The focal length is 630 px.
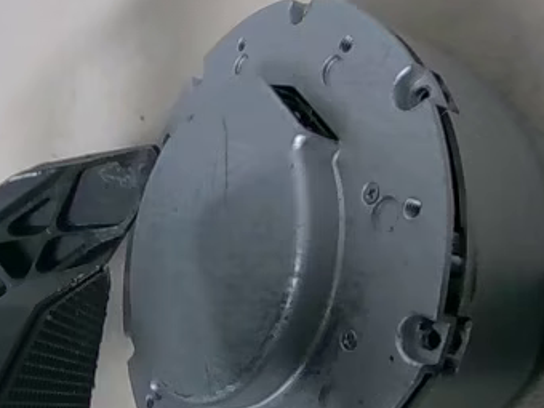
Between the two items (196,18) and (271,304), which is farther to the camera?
(196,18)

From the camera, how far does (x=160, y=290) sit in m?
0.12

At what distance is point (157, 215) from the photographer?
0.12 meters

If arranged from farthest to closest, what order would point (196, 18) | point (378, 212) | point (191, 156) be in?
1. point (196, 18)
2. point (191, 156)
3. point (378, 212)

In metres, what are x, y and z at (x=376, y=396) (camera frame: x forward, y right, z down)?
(0.080, 0.013, 0.024)

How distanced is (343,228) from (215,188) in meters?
0.03

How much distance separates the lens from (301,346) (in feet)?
0.29

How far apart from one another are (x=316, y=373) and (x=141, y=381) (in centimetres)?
5.0

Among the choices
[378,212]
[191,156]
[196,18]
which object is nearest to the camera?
[378,212]

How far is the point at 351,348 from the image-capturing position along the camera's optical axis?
0.278ft

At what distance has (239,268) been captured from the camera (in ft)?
0.33

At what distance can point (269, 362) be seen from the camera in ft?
0.30

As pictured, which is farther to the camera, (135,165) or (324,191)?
(135,165)

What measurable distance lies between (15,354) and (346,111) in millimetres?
55

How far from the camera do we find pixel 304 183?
0.09m

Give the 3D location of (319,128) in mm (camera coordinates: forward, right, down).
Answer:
(96, 7, -11)

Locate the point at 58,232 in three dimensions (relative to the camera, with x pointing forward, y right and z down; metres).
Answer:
(0.140, -0.048, 0.007)

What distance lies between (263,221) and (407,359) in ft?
0.10

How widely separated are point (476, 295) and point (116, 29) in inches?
8.88

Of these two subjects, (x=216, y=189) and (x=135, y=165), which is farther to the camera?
(x=135, y=165)

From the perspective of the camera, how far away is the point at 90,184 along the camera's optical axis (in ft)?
0.47

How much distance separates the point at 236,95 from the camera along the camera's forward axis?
0.353 feet

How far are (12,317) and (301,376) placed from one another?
0.136 feet
